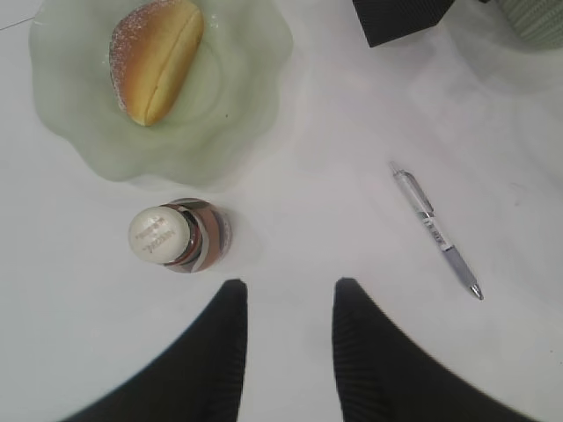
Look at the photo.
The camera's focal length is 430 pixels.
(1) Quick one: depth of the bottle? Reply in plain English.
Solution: The bottle appears at a camera distance of 244mm.
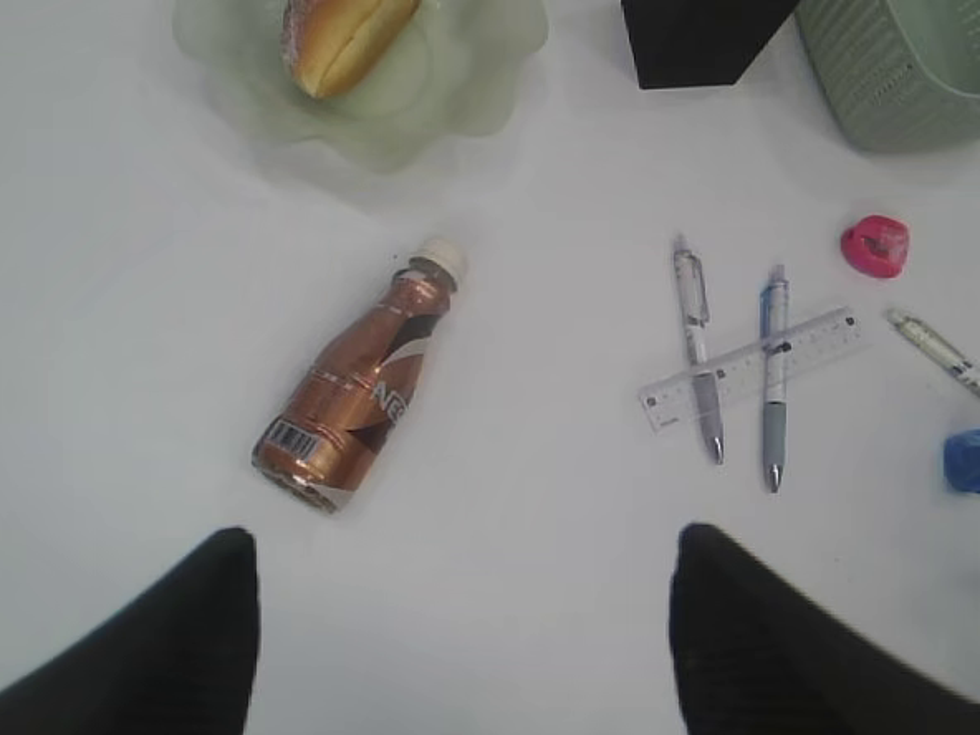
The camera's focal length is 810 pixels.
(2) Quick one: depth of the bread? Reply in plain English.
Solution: The bread appears at a camera distance of 474mm.
